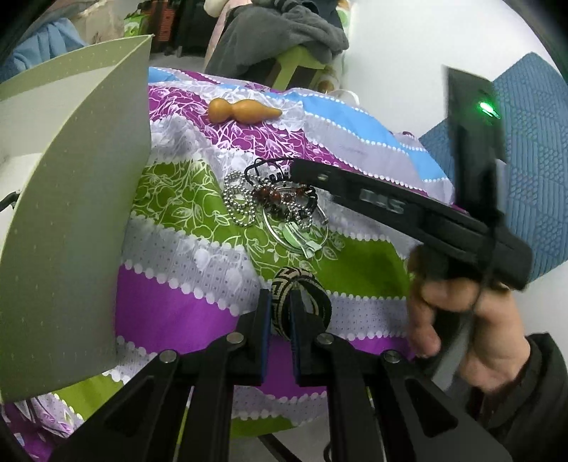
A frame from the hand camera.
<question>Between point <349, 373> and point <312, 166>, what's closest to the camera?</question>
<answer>point <349, 373></answer>
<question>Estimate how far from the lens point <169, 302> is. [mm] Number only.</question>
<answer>122</answer>
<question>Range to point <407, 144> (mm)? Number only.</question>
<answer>330</answer>
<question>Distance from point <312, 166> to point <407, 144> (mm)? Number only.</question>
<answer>305</answer>
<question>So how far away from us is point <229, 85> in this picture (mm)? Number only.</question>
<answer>246</answer>
